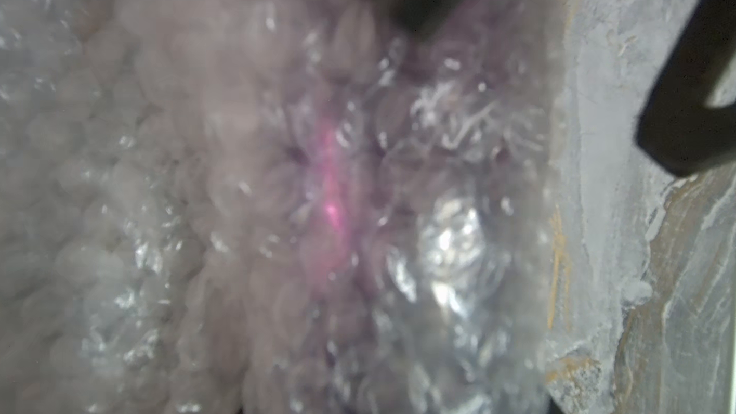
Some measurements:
Identify whether the bubble wrap at (157, 135) is left or right of the gripper in the image.
1: left
2: right
1: left
Along the gripper's forward direction, how far do the fingertips have left to the bubble wrap at (157, 135)? Round it.
2 cm.
